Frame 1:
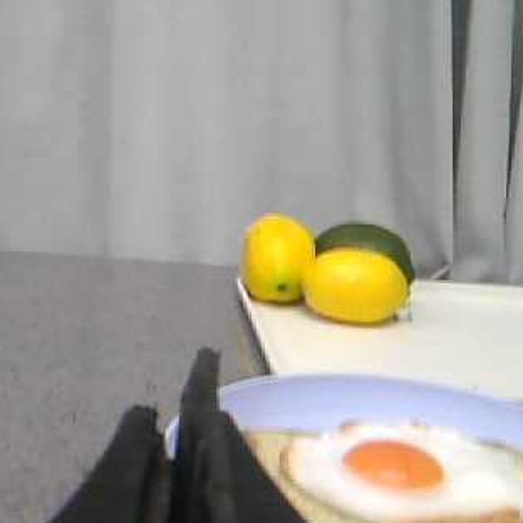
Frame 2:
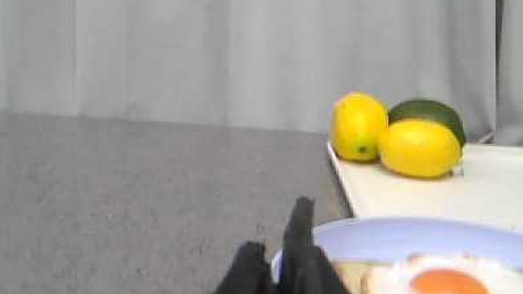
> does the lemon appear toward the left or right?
right
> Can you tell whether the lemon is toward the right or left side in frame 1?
right
